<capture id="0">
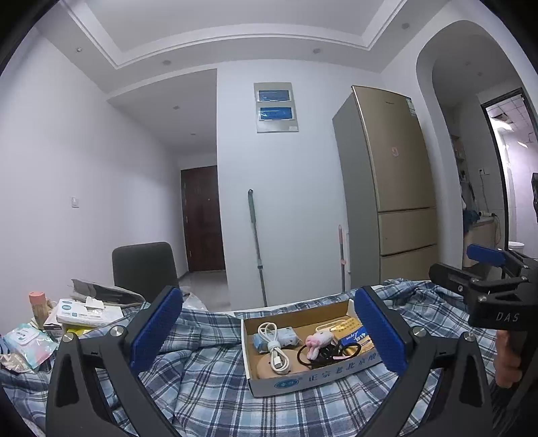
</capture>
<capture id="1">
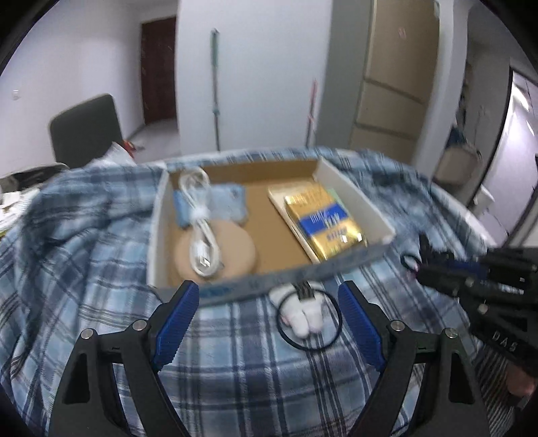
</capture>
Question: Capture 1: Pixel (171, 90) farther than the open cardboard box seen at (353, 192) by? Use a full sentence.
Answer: The difference in camera distance, pixel (171, 90) minus the open cardboard box seen at (353, 192), is 100.2 inches.

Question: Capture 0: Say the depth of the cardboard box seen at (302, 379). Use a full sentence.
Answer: The cardboard box seen at (302, 379) appears at a camera distance of 8.3 inches.

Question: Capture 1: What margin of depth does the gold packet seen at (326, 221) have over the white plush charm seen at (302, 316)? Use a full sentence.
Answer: The distance from the camera to the gold packet seen at (326, 221) minus the distance to the white plush charm seen at (302, 316) comes out to 2.8 inches.

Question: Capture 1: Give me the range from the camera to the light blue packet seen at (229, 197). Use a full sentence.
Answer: Along the camera's viewing axis, the light blue packet seen at (229, 197) is 8.8 inches out.

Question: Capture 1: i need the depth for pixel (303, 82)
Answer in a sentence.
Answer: The distance between the camera and pixel (303, 82) comes out to 43.3 inches.

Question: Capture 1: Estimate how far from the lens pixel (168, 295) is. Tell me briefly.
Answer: The camera is separated from pixel (168, 295) by 5.6 inches.

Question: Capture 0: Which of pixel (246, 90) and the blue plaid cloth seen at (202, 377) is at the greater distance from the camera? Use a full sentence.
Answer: From the camera's viewpoint, the farther of pixel (246, 90) and the blue plaid cloth seen at (202, 377) is pixel (246, 90).

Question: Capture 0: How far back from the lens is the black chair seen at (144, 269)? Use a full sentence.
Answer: The black chair seen at (144, 269) is at a depth of 35.5 inches.

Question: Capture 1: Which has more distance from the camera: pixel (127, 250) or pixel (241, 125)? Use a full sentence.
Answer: Between pixel (241, 125) and pixel (127, 250), the greater distance from the camera belongs to pixel (241, 125).

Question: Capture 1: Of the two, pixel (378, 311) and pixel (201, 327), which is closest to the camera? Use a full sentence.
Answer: Of pixel (378, 311) and pixel (201, 327), the shallower in depth is pixel (378, 311).

